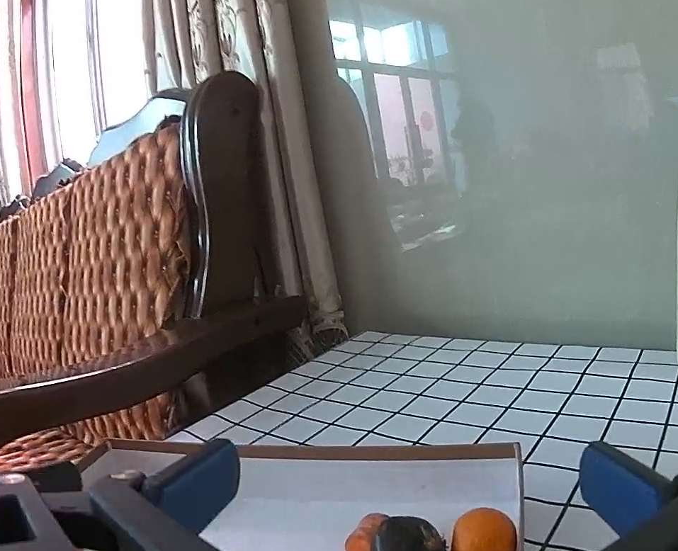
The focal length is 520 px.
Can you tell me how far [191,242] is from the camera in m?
0.698

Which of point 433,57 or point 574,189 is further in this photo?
point 433,57

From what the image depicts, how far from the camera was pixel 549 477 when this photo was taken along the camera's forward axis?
0.320 metres

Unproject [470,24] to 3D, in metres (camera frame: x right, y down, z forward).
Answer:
(0.148, -0.305, 0.572)

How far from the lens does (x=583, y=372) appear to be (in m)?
0.469

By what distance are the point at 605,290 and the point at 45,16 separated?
7.076 feet

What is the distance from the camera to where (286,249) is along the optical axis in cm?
76.8

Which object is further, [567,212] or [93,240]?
[93,240]

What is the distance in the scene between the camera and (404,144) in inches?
26.38

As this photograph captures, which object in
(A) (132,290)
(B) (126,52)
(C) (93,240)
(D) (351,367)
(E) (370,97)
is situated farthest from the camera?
(B) (126,52)

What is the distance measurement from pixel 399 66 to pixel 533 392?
439 mm

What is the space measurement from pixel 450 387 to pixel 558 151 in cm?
28.5

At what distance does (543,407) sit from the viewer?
42.0cm

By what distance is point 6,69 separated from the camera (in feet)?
5.289

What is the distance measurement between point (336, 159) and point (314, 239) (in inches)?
4.68

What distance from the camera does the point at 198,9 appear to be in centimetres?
75.4

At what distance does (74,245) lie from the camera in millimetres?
968

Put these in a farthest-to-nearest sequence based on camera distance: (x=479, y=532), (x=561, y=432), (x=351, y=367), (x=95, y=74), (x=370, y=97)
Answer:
(x=95, y=74) > (x=370, y=97) > (x=351, y=367) > (x=561, y=432) > (x=479, y=532)

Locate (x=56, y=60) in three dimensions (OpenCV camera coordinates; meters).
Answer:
(-1.069, -0.806, 1.650)

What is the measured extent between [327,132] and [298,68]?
0.117 metres

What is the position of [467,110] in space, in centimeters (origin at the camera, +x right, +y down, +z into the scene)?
(14.9, -20.1, 60.1)

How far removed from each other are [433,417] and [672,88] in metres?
0.410

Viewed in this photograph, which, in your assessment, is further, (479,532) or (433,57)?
(433,57)
